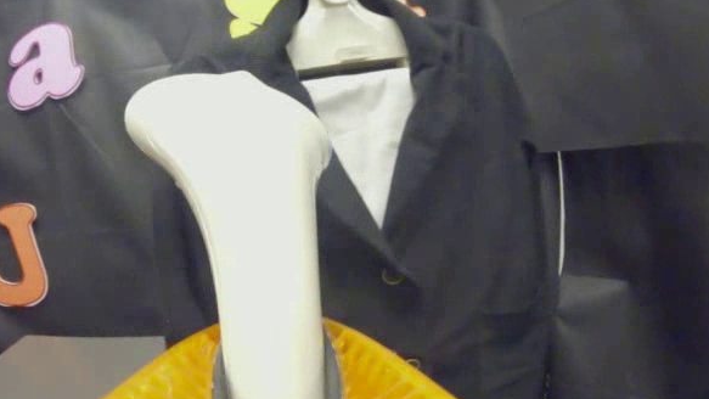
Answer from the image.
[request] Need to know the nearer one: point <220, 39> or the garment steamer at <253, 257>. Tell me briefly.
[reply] The garment steamer at <253, 257>, it seems.
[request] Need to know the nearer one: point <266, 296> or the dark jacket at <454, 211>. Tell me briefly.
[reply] Point <266, 296>, it seems.
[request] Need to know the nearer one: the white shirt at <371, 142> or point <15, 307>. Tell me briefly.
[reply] The white shirt at <371, 142>, it seems.
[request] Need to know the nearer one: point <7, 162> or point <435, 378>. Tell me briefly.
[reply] Point <435, 378>, it seems.
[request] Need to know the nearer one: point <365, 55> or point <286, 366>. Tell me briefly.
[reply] Point <286, 366>, it seems.
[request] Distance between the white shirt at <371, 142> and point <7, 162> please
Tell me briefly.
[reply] ~799 mm
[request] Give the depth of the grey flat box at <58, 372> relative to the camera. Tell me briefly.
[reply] Somewhere near 449 mm.
